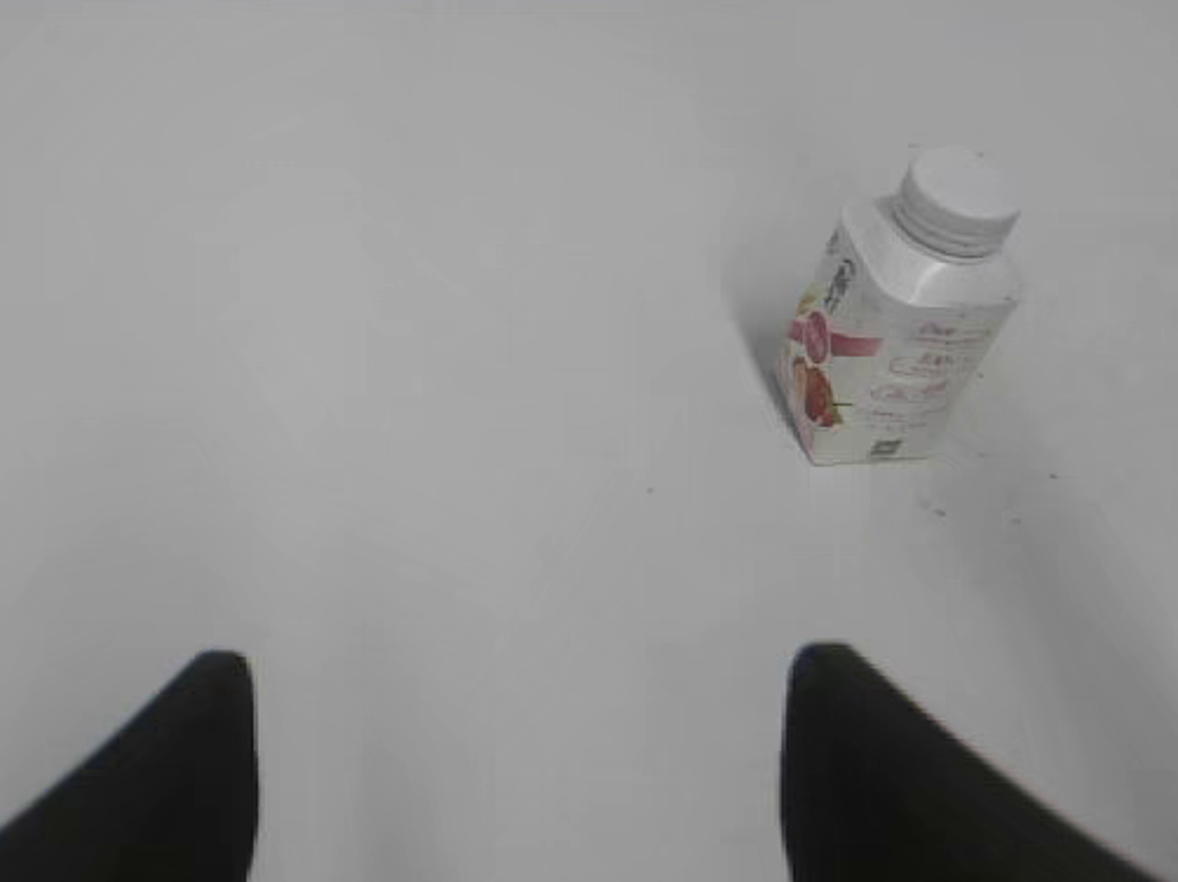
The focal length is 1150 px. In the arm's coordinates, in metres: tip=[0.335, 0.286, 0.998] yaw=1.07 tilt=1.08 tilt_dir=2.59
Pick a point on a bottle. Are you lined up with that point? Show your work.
Bottle: at (895, 334)
Spot straight below the gripper: below the image
Offset right in the image ≈ 0.139 m
Offset up in the image ≈ 0.211 m
Image right, in the arm's axes = (cos(yaw), sin(yaw)) = (cos(1.07), sin(1.07)) = (0.480, 0.877)
Image up, in the arm's axes = (-sin(yaw), cos(yaw)) = (-0.877, 0.480)
Move = offset right · image right + offset up · image up = 0.139 · (0.480, 0.877) + 0.211 · (-0.877, 0.480) = (-0.118, 0.223) m
Target = tip + move = (0.335, 0.286) + (-0.118, 0.223) = (0.217, 0.509) m
Length of the move = √((-0.118)² + 0.223²) = 0.252 m
Lined up (within 0.02 m)? 0.252 ≥ 0.02, so no
